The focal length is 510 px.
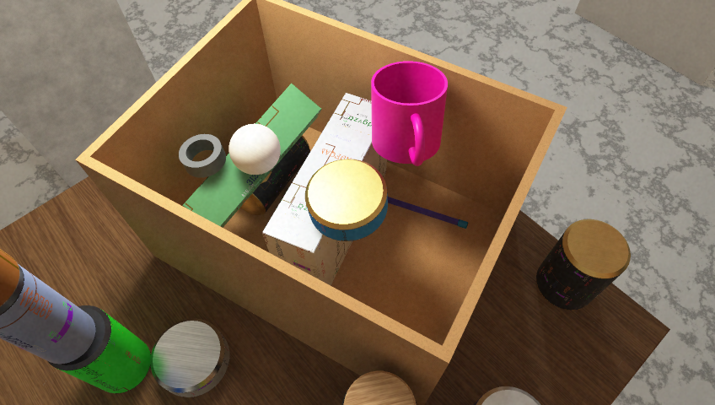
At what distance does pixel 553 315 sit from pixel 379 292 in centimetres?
22.0

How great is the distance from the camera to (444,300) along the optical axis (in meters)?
0.645

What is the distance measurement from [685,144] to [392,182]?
165.9 centimetres

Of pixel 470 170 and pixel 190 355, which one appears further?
pixel 470 170

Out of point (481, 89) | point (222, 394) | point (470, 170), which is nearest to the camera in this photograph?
point (481, 89)

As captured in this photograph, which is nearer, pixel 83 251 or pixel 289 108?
pixel 289 108

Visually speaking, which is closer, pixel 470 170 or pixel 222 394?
pixel 222 394

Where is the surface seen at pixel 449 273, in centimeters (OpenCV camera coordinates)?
(12.1, 9.4, 66.4)

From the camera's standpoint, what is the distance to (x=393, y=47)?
0.575 m

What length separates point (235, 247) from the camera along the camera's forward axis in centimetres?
44.7

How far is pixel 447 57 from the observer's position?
214.3 centimetres

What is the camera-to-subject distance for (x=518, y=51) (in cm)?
216.1

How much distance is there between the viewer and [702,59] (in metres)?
1.980

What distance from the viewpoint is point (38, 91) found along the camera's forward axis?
1.416 m

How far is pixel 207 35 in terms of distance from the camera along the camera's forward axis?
588 millimetres

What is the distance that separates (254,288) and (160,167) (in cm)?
19.5

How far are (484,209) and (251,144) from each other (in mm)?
348

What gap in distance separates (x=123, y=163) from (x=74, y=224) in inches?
9.20

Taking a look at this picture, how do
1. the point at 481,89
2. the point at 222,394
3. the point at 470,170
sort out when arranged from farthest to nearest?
the point at 470,170, the point at 222,394, the point at 481,89

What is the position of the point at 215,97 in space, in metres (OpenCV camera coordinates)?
(-0.180, -0.133, 0.639)

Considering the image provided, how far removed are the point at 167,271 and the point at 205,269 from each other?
118 mm

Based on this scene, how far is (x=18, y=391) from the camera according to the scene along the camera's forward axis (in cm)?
59.4

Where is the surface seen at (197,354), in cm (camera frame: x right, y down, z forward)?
(-18.3, 17.5, 58.0)
